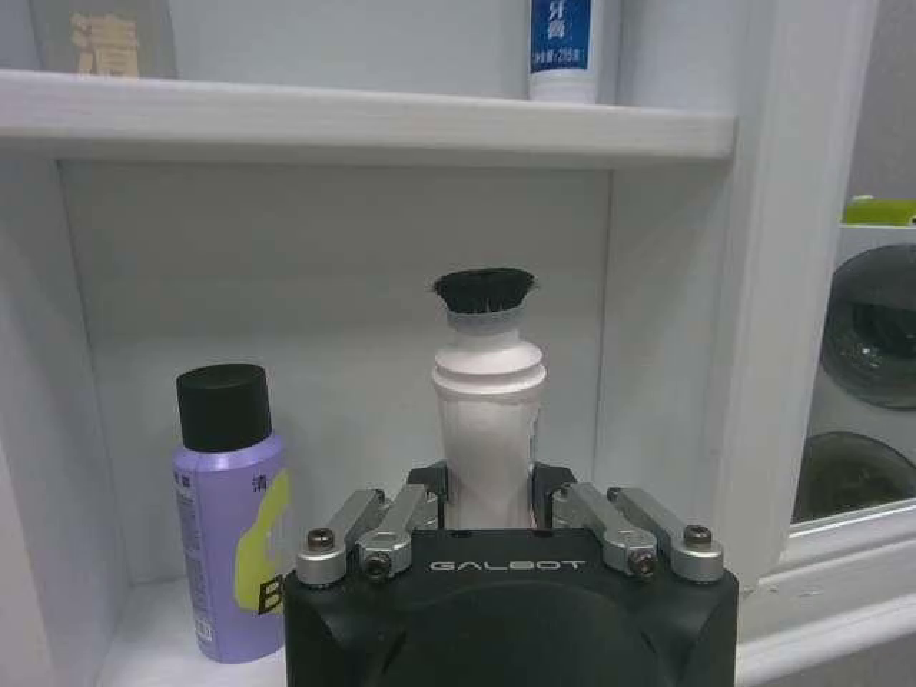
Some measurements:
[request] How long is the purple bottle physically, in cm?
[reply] 12.2
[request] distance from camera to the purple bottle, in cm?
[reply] 21.3
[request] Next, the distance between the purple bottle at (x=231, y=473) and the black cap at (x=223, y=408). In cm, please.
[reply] 2.5
